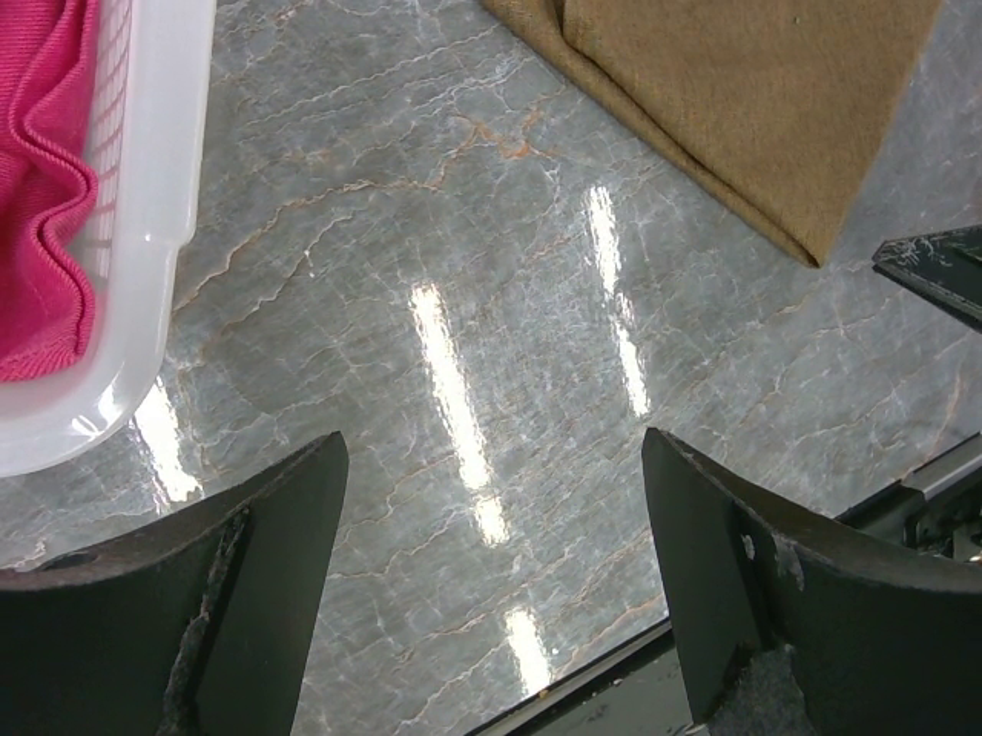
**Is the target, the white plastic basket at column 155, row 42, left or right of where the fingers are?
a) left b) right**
a

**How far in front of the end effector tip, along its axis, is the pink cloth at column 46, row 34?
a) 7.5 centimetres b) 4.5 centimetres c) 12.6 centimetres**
c

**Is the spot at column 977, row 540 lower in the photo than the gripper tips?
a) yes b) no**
a

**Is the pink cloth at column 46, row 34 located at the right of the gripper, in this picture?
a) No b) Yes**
a

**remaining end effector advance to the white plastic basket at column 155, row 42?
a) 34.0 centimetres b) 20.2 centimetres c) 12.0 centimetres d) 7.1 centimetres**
d

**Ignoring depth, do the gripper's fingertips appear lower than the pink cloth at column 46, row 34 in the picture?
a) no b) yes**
b

